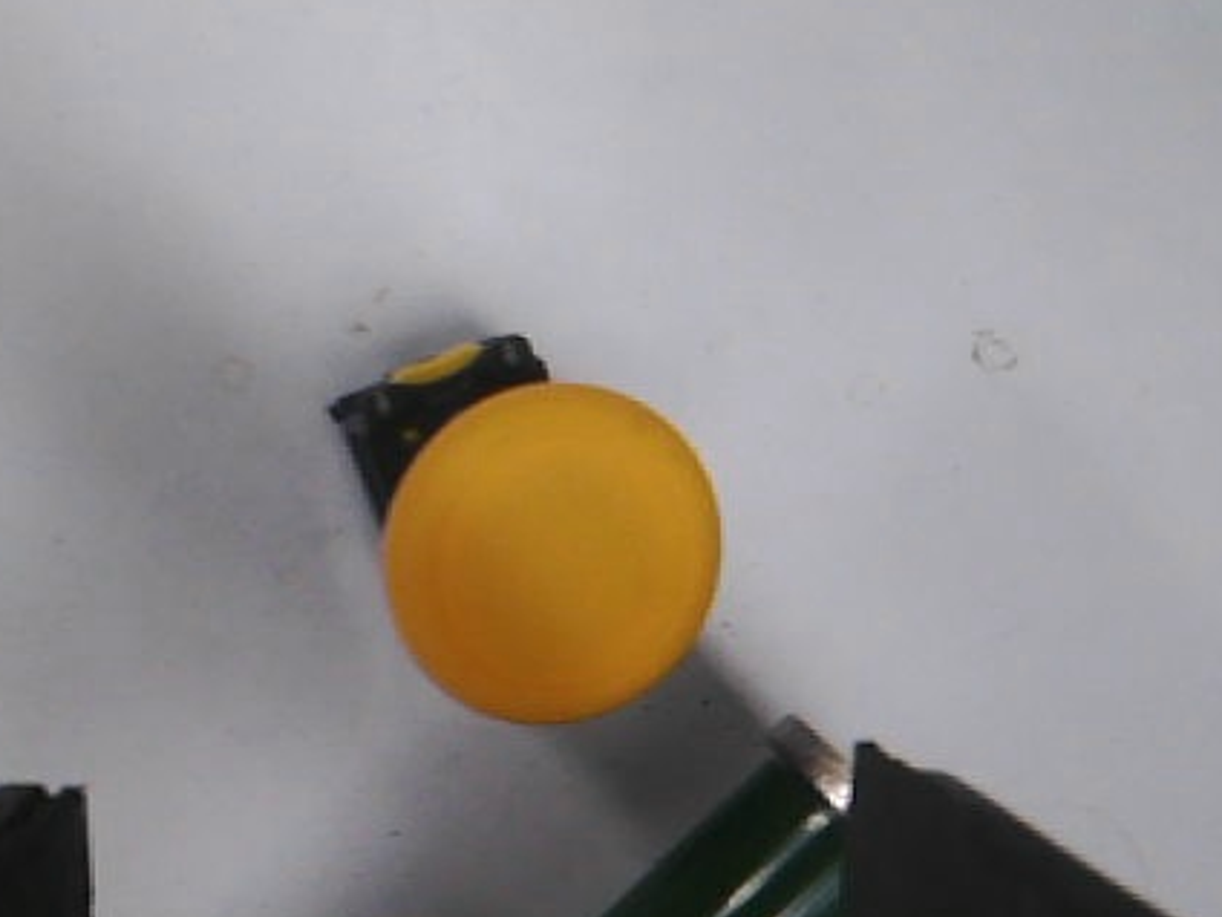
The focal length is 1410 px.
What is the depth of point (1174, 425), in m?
0.256
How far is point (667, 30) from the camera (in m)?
0.224
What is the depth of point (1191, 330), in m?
0.253
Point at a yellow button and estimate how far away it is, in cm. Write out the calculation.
Location: (551, 552)
Opposite edges: (551, 384), (551, 722)
Size in the image = 722 - 384 = 338 px
Real size ~ 3.8 cm
Depth = focal length * real size / size in the image = 1410 * 3.8 / 338 = 15.9 cm
